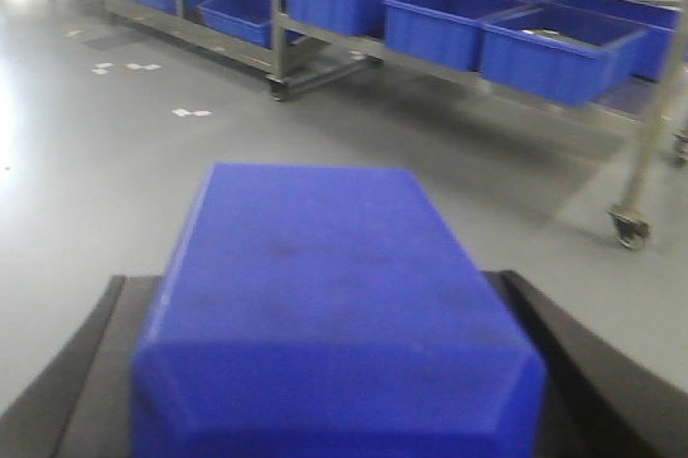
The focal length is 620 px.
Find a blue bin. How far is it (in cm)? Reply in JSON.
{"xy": [563, 72], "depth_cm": 173.5}
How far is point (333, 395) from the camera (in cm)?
7.2
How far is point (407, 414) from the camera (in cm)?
6.9
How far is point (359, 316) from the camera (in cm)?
8.2
